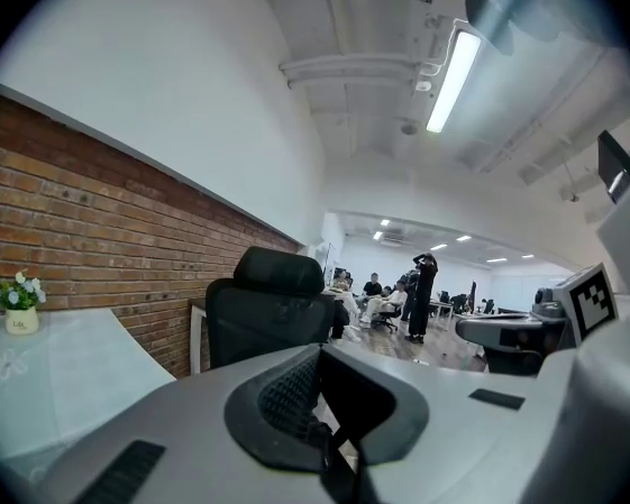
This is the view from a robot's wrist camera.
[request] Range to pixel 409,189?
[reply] 97.2 inches
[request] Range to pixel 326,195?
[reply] 108.8 inches
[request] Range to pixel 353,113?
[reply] 69.8 inches
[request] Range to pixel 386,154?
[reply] 102.7 inches
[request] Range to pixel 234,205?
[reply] 42.4 inches
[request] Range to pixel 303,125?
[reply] 69.5 inches
